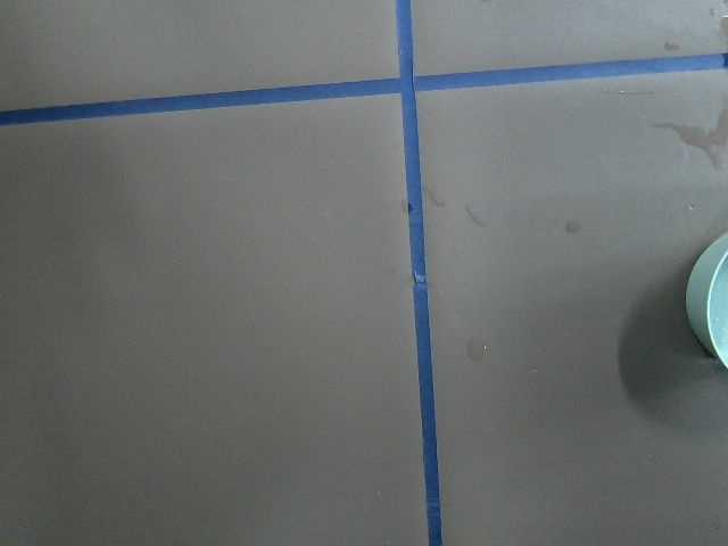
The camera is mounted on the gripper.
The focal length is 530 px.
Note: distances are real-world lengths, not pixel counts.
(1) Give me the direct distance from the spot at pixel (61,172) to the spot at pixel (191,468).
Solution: 231 mm.
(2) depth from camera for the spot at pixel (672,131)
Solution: 357 mm.
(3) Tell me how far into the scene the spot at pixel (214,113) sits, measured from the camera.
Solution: 364 mm.
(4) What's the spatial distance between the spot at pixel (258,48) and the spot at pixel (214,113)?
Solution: 53 mm.
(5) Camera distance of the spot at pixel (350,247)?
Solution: 371 mm.
